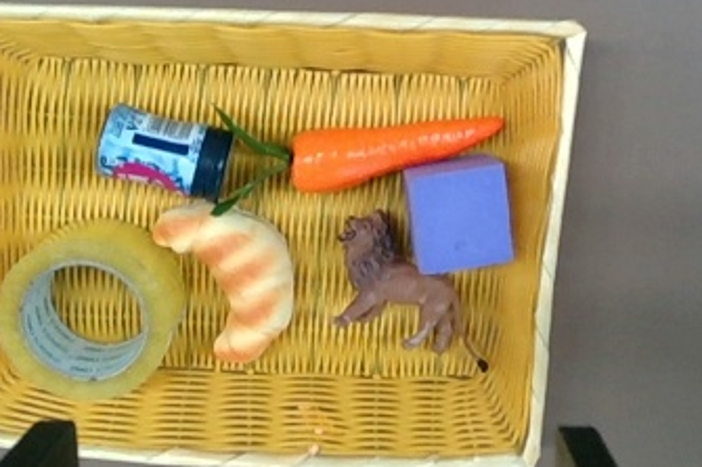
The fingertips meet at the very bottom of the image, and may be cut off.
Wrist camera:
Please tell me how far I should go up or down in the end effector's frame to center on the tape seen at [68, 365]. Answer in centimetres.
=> Go 12.6 centimetres down.
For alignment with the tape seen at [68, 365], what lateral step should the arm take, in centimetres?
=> 19.2 centimetres left, roughly.
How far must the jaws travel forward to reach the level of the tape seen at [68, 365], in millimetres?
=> 362 millimetres more.
